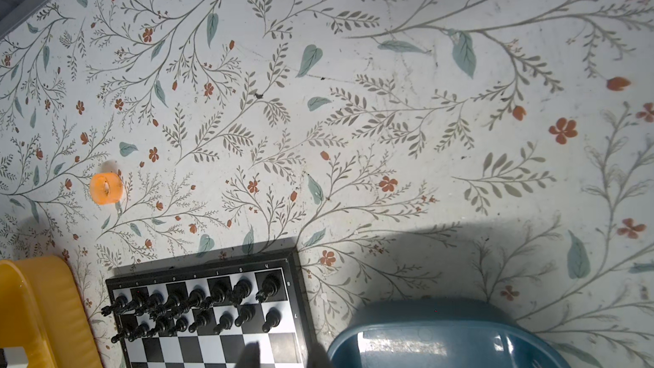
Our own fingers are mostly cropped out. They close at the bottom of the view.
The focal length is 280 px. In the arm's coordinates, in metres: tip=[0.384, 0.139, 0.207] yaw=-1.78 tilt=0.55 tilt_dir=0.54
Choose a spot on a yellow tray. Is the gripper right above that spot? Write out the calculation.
Yellow tray: at (35, 312)
Going straight down, the gripper lands at: (358, 238)
Error right in the image ≈ -0.406 m
Error up in the image ≈ -0.112 m
Image right, in the arm's axes = (cos(yaw), sin(yaw)) = (cos(-1.78), sin(-1.78)) = (-0.208, -0.978)
Image up, in the arm's axes = (-sin(yaw), cos(yaw)) = (0.978, -0.208)
Move = error right · image right + error up · image up = -0.406 · (-0.208, -0.978) + (-0.112) · (0.978, -0.208) = (-0.025, 0.420) m
New position = tip + move = (0.384, 0.139) + (-0.025, 0.420) = (0.359, 0.559) m
Length of the move = √((-0.025)² + 0.420²) = 0.421 m
Lined up (within 0.02 m)? 0.421 ≥ 0.02, so no
